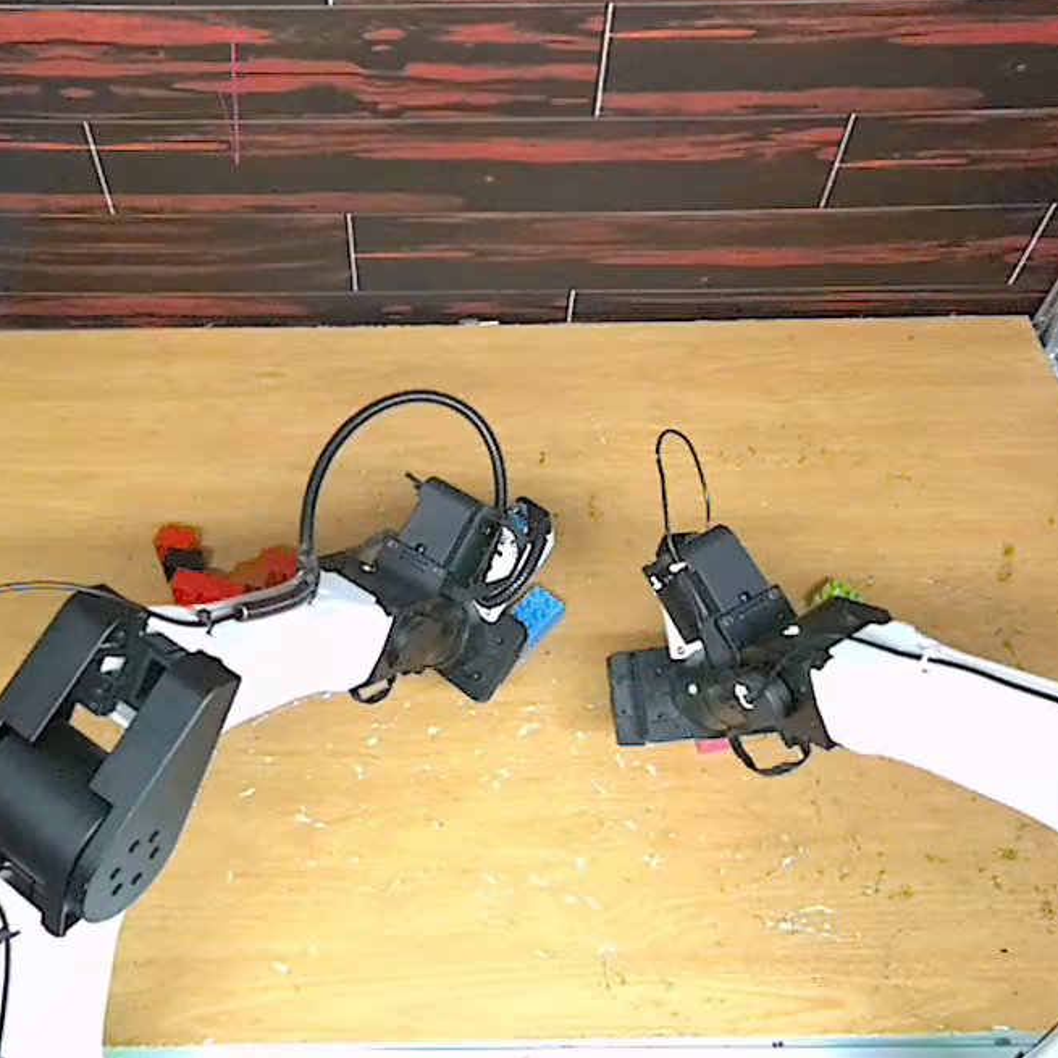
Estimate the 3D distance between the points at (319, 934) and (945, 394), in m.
0.809
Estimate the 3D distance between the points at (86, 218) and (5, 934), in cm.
73.9
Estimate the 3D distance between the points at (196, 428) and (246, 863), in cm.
44.1
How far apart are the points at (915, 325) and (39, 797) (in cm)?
104.0
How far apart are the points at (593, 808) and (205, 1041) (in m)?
0.325
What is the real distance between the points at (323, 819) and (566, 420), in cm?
46.7
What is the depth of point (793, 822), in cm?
91.1
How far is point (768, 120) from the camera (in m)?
1.041
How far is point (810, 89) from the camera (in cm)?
101.5
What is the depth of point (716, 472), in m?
1.120
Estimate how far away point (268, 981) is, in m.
0.839
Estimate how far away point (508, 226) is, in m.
1.147
